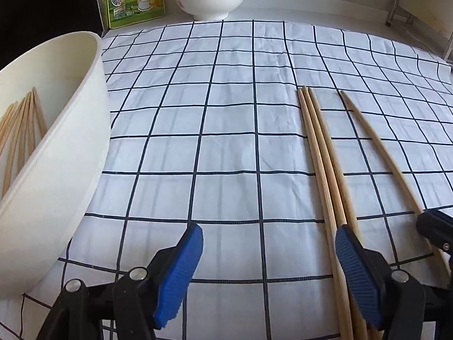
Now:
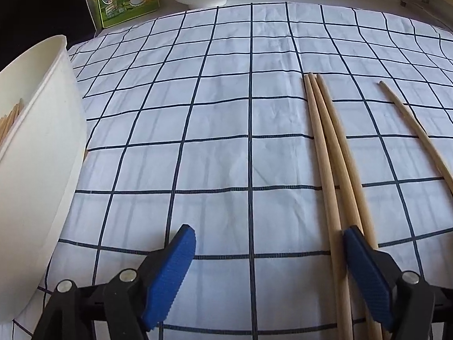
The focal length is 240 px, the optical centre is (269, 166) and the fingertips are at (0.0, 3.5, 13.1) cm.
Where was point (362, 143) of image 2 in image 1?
[343, 143]
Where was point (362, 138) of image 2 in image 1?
[344, 139]
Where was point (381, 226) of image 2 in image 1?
[358, 204]
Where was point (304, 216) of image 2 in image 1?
[300, 194]
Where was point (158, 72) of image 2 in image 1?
[172, 75]
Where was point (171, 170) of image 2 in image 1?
[192, 156]
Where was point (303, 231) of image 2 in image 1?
[299, 204]
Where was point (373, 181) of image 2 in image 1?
[352, 172]
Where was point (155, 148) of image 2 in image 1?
[176, 138]
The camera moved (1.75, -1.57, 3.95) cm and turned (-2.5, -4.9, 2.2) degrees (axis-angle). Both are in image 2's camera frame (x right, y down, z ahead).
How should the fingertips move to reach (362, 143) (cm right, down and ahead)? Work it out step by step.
Match in image 1: (343, 143)
Lens distortion: small
With the camera's turn undone = (343, 143) rotated by (2.5, 4.9, -2.2) degrees = (365, 128)
Disparity in y = 128 - 143 = -15 px
Pixels from centre = 128 - 166 = -38 px
Depth = (focal length * move down - pixels from centre * move ahead) / disparity = (240 * (-1.57) - (-38) * 3.95) / (-15) = (-376.8 - (-150.1)) / (-15) = -226.7 / (-15) = 15.1 cm
Right of the camera: about 6.2 cm
Down from the camera: about -1.5 cm
Offset = (right, down, depth) - fingertips = (6.2, -1.5, 15.1) - (0.0, 3.5, 13.1) = (6.2, -5.0, 2.0) cm
Between the fingers? no
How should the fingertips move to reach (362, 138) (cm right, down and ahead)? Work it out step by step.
Match in image 1: (344, 139)
Lens distortion: small
With the camera's turn undone = (344, 139) rotated by (2.5, 4.9, -2.2) degrees = (366, 124)
Disparity in y = 124 - 138 = -14 px
Pixels from centre = 124 - 166 = -42 px
Depth = (focal length * move down - pixels from centre * move ahead) / disparity = (240 * (-1.57) - (-42) * 3.95) / (-14) = (-376.8 - (-165.9)) / (-14) = -210.9 / (-14) = 15.1 cm
Right of the camera: about 6.2 cm
Down from the camera: about -1.8 cm
Offset = (right, down, depth) - fingertips = (6.2, -1.8, 15.1) - (0.0, 3.5, 13.1) = (6.2, -5.3, 2.0) cm
Between the fingers? no
